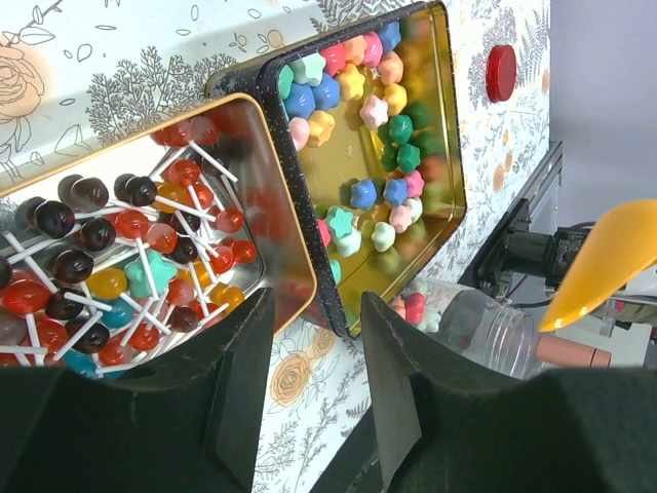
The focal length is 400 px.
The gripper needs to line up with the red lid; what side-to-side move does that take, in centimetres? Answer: right by 21.1
